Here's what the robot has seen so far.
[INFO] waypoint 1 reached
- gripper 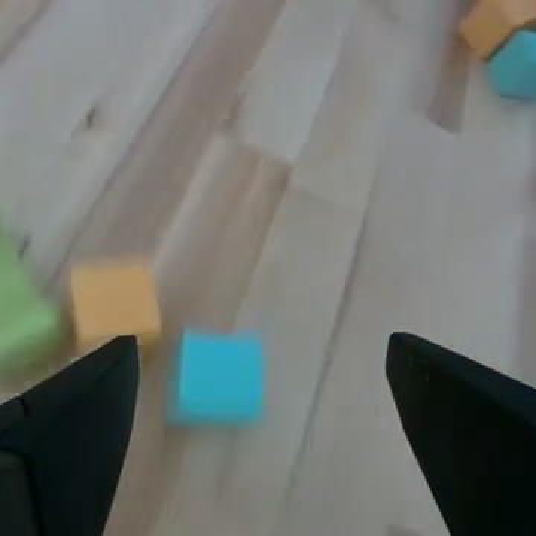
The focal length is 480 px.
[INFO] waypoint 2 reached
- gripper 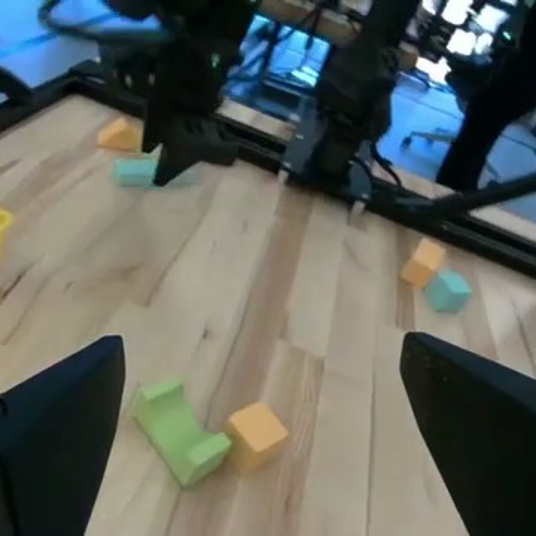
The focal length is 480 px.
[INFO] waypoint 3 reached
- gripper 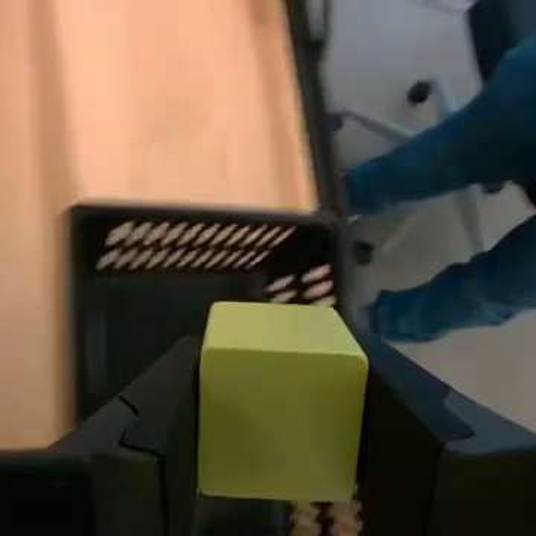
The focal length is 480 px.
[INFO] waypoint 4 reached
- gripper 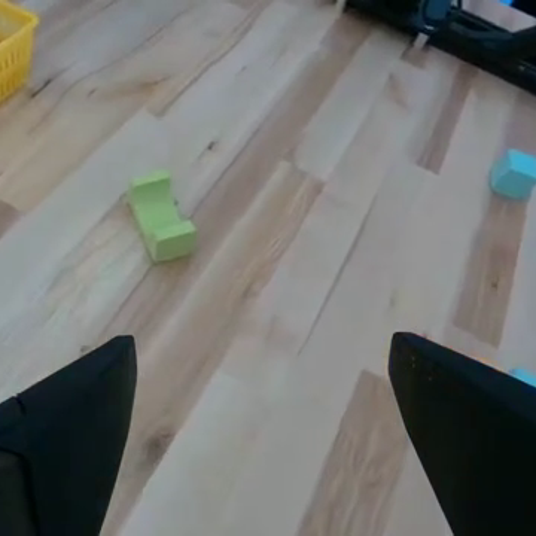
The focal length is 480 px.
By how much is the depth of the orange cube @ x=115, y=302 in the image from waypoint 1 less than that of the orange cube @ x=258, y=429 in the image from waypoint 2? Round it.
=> 14 centimetres.
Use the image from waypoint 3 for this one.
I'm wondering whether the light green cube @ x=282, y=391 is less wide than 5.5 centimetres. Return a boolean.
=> True
